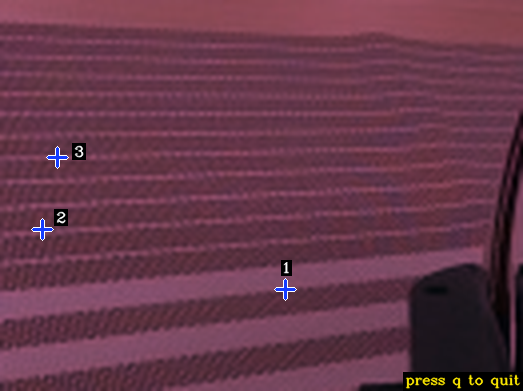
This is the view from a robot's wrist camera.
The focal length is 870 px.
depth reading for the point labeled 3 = 34.1cm
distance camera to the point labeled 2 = 31.3cm
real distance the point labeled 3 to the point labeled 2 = 3.8cm
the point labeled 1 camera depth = 31.1cm
